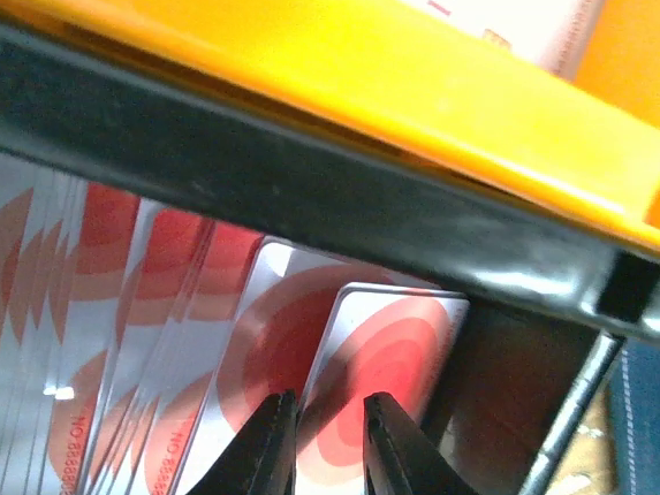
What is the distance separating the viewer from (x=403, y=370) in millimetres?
107

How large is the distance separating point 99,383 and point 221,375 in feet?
0.077

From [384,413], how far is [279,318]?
0.029 metres

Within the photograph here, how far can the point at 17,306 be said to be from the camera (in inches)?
3.13

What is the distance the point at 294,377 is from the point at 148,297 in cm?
3.6

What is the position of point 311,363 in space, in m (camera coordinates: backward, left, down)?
(-0.100, 0.004, 0.026)

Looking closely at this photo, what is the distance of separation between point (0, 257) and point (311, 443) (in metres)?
0.071

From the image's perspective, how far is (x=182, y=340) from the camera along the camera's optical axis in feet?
0.291

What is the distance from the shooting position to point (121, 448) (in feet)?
0.300

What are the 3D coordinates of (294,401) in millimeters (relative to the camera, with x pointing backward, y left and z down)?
(-91, 7, 31)

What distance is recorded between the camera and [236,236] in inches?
3.44

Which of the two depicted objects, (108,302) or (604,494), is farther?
(604,494)

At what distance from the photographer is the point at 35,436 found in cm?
8.6

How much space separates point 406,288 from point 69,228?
0.067m

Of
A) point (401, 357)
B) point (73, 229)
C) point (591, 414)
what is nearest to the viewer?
point (73, 229)

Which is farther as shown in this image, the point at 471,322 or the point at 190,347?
the point at 471,322

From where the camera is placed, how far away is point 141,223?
0.269ft

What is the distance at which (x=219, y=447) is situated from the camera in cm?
9.7

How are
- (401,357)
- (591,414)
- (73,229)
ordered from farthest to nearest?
(591,414), (401,357), (73,229)

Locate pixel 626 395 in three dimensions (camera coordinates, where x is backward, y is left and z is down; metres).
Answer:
(-0.145, -0.096, 0.048)

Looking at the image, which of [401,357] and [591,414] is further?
[591,414]

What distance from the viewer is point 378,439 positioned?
0.075 m
